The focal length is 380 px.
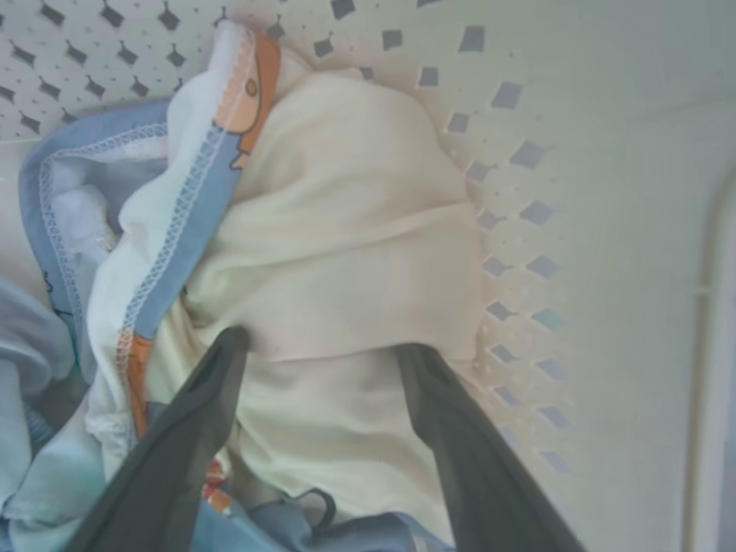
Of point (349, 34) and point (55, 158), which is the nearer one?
point (349, 34)

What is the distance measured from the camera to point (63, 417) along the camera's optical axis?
10.3cm

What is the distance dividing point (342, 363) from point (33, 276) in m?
0.103

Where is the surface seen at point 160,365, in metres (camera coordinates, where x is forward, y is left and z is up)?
(0.105, 0.060, -0.026)

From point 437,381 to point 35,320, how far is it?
0.118m

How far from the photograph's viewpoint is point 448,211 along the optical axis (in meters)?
0.091

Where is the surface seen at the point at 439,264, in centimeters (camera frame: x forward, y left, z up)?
(9.4, -1.7, 0.3)

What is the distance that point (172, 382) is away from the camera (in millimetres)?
105

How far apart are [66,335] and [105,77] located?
0.248 ft

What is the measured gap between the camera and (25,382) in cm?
9.9

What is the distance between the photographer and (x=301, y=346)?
0.090 meters

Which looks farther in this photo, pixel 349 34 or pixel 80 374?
pixel 80 374

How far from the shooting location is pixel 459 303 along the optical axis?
0.099 metres

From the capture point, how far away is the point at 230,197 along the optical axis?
0.089 m

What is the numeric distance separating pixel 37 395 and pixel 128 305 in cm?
4.0

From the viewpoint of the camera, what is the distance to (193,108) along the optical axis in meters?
0.081

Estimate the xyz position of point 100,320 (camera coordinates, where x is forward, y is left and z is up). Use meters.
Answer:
(0.100, 0.076, -0.013)

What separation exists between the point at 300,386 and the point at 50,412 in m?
0.078

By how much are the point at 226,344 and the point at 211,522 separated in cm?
5.3

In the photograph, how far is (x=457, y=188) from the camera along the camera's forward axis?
0.313 ft

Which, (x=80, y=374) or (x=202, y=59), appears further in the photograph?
(x=80, y=374)
